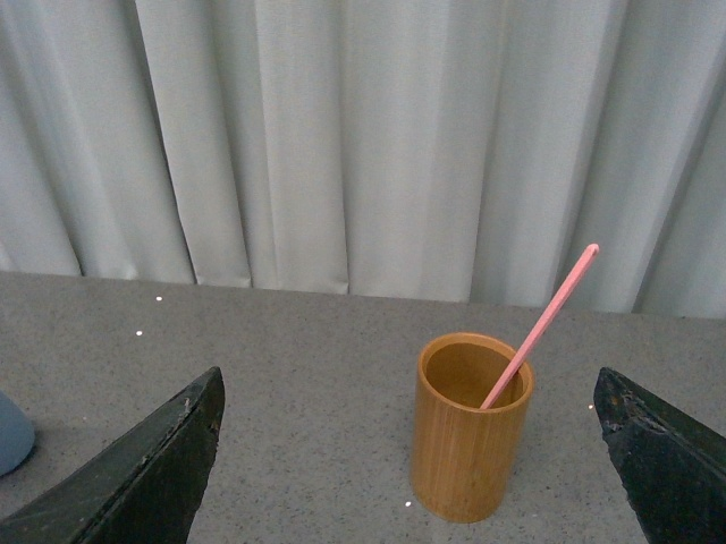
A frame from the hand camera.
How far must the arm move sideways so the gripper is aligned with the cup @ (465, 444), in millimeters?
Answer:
62 millimeters right
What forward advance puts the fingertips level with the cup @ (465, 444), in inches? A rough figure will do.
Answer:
5 inches
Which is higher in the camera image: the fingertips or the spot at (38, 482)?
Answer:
the fingertips
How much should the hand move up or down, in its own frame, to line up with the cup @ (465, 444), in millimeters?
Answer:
186 millimeters down
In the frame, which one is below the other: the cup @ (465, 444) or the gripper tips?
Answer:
the cup @ (465, 444)
